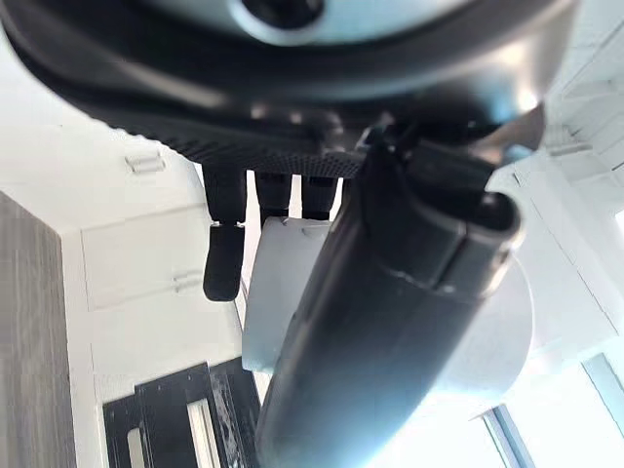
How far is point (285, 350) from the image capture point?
72 mm

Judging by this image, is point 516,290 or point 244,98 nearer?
point 244,98

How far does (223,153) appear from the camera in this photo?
0.076 metres

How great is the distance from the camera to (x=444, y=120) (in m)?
0.050

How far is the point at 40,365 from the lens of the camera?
42.57 inches

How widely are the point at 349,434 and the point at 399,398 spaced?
0.051 feet

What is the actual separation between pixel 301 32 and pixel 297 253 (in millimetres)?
76

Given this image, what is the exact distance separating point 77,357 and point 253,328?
1.662 metres

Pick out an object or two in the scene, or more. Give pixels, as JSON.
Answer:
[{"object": "cup", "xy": [282, 312]}]

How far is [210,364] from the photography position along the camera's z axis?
1.327 metres

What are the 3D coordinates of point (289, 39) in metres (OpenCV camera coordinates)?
(-0.005, -0.030, 0.042)

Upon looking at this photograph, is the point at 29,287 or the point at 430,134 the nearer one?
the point at 430,134

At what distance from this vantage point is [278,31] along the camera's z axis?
0.042 meters

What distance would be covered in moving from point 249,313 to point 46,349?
1527 mm

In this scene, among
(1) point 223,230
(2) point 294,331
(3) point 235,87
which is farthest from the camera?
(1) point 223,230

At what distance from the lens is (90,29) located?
42mm

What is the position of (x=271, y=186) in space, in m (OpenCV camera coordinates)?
(-0.023, -0.025, 0.124)

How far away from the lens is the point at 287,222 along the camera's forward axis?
4.59 inches
